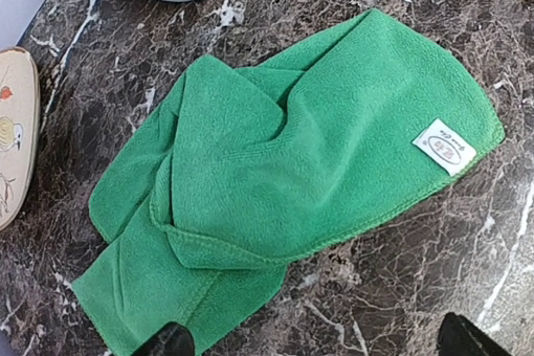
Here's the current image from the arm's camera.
- If I poke the white tag located at (439, 141) on its left side, will it slide toward the centre of the photo?
- no
- Cropping away the half of the image without the white tag located at (439, 141), which half would be kept, left or right?
- right
